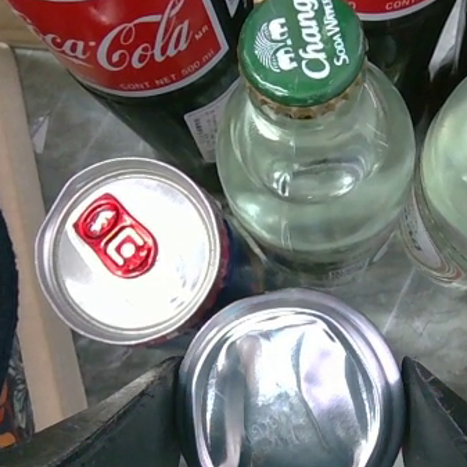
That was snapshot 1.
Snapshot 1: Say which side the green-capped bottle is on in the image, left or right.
right
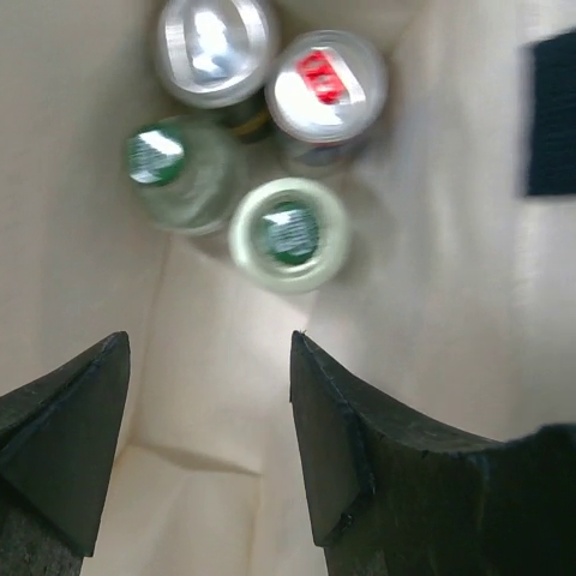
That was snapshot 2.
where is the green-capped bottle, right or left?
left
